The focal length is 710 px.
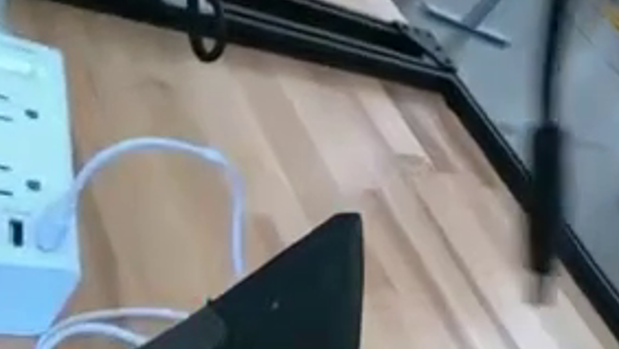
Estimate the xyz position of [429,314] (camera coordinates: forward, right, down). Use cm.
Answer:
(44.7, 7.6, 8.8)

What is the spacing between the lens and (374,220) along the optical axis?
19.08 inches

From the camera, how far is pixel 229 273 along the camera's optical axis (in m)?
0.379

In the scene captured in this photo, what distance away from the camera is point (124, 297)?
33.5 centimetres

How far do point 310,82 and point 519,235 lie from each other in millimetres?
218

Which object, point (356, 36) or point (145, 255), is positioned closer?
point (145, 255)

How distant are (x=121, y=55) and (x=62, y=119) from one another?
0.439 ft

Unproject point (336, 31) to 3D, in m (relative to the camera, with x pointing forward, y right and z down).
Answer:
(0.639, 0.027, -0.129)

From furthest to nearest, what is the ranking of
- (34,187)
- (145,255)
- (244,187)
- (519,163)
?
(519,163) > (244,187) > (145,255) > (34,187)

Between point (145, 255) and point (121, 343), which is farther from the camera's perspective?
point (145, 255)

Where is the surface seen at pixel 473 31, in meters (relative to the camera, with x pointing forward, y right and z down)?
(3.486, 0.830, -0.722)

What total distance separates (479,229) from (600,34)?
390.1cm

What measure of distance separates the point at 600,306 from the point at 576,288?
2.4 cm

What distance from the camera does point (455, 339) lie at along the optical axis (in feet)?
1.456

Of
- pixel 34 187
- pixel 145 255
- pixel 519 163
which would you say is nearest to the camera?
pixel 34 187

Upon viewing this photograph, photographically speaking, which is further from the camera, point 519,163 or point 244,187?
point 519,163

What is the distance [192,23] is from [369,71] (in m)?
0.194

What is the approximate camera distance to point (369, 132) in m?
0.567

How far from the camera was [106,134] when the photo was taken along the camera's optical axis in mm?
400

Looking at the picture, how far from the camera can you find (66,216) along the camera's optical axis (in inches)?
11.32

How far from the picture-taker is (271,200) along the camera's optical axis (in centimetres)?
43.8

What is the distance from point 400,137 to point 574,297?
0.197 meters

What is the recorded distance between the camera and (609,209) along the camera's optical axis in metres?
2.877
